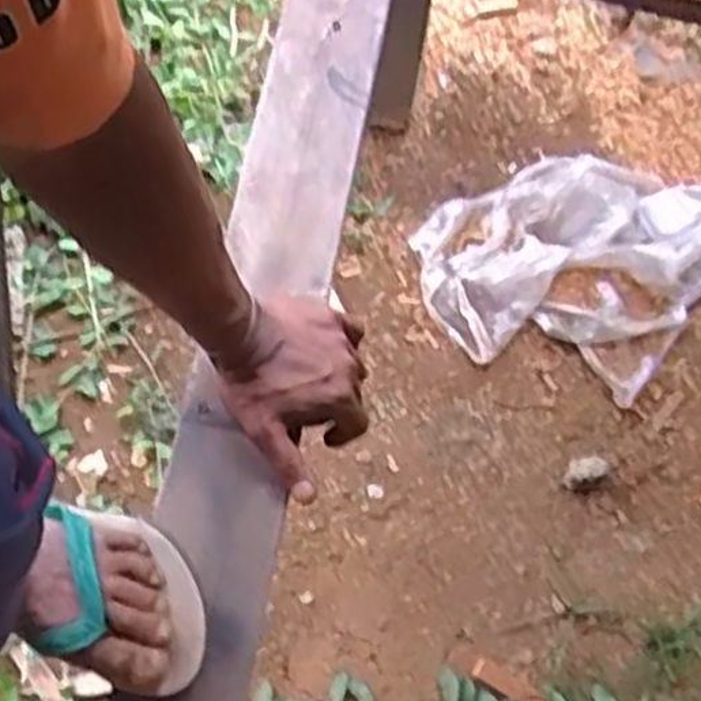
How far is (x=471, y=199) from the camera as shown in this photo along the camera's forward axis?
71.44 inches

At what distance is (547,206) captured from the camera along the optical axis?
181.7 centimetres

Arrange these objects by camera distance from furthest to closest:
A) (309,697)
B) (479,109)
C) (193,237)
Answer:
(479,109)
(309,697)
(193,237)

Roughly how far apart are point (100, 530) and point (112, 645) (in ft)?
0.273

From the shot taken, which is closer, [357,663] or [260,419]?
[260,419]

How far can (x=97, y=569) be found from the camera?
0.638 meters

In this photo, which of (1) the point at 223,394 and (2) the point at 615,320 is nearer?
(1) the point at 223,394

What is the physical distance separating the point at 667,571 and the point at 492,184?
73.9cm

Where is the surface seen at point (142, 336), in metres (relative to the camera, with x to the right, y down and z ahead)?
(-0.346, -0.023, 1.651)

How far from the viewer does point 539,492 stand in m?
1.633

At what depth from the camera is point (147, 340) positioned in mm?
1647

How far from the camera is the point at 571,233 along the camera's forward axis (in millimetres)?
1810

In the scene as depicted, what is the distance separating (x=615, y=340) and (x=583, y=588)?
42.1cm

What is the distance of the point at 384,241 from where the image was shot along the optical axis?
1781 millimetres

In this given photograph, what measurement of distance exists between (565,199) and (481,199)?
0.145 meters

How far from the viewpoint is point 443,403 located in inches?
65.56

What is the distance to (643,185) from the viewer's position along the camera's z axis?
194.4 centimetres

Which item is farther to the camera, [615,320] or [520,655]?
[615,320]

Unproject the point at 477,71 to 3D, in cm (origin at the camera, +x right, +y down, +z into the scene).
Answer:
(23.7, -52.7, 198.9)

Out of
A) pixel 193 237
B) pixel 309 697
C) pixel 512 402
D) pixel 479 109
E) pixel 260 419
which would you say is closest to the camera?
pixel 193 237

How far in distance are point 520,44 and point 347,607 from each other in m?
1.164

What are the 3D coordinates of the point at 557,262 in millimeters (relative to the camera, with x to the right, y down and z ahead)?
(341, -144, 1721)

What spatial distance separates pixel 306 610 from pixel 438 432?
368 millimetres
